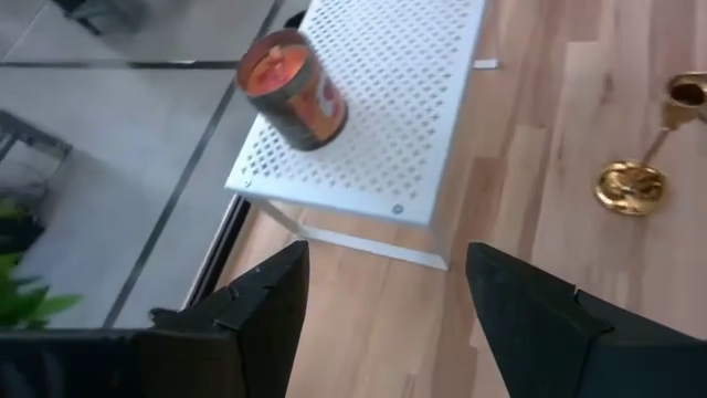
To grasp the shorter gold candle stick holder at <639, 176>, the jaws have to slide right.
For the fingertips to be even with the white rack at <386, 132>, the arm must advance 9.8 in.
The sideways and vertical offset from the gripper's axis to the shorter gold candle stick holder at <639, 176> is 11.5 in to the right and 1.9 in down.
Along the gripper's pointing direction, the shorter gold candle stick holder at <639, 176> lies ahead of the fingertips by 10.6 in.
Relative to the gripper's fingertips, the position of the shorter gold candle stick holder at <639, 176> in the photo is higher.
